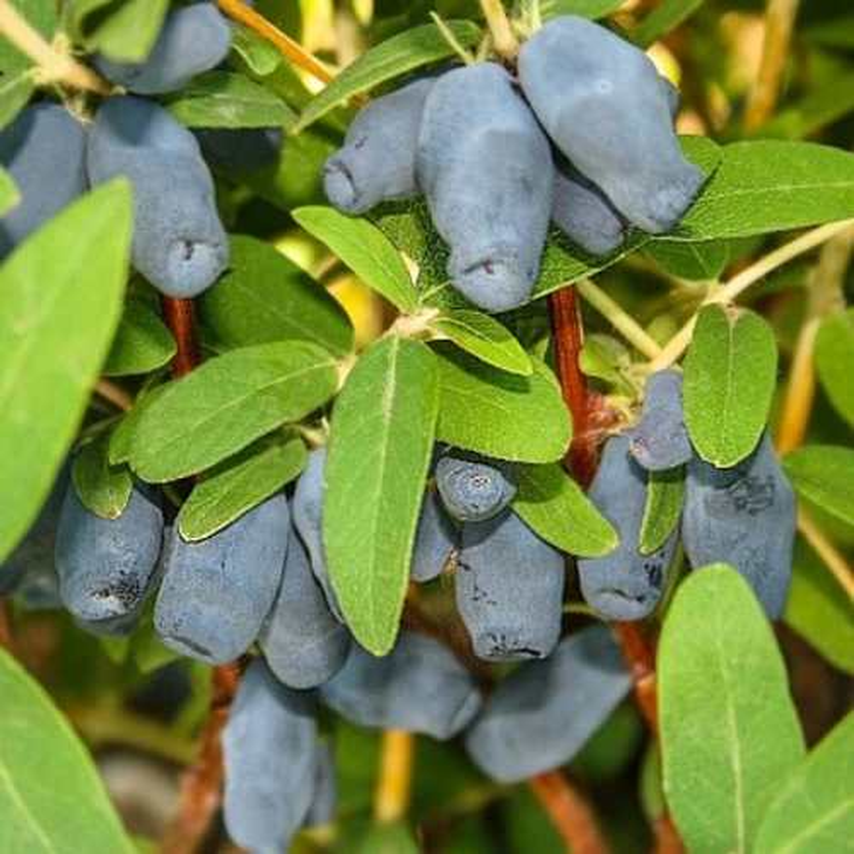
straight-line distance the dark blue fruit at <485, 183> to the point at <171, 149>: 3 centimeters
the dark blue fruit at <485, 183> camera distance: 26 centimeters
est. distance the green leaf at <378, 482> to the point at <390, 685>: 6 centimeters
range to the green leaf at <378, 482>: 27 centimeters
nearest pick (the point at <390, 685>, the point at <171, 149>): the point at <171, 149>
the berry cluster at <525, 156> z distance from camera: 26 centimeters
camera-to-point at <832, 193> distance: 28 centimeters
